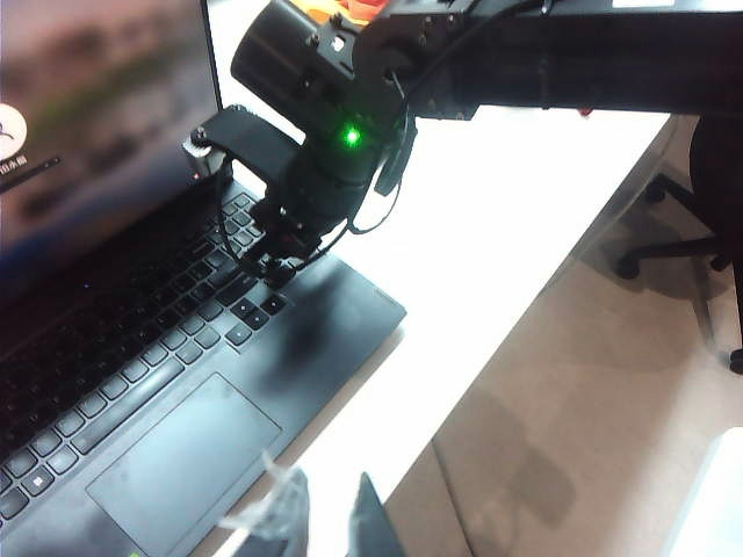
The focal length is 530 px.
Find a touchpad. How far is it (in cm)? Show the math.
Position in the image: (186, 464)
Endpoints: (151, 429), (220, 497)
Size in pixels = √((220 − 151)² + (497 − 429)²) = 97 px
True size ≈ 7.4 cm
Distance = focal length × true size / size in pixels = 530 × 7.4 / 97 = 40.4 cm
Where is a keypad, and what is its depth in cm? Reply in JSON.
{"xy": [250, 296], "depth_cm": 48.1}
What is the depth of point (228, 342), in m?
0.453
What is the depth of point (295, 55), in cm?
31.5
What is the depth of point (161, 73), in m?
0.417
